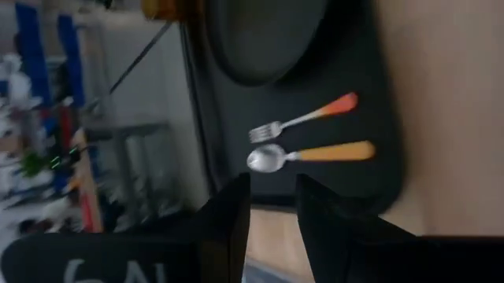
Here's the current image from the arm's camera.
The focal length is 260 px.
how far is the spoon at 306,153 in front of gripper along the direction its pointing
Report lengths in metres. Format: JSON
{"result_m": 0.218}
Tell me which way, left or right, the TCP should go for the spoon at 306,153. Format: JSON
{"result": "right"}
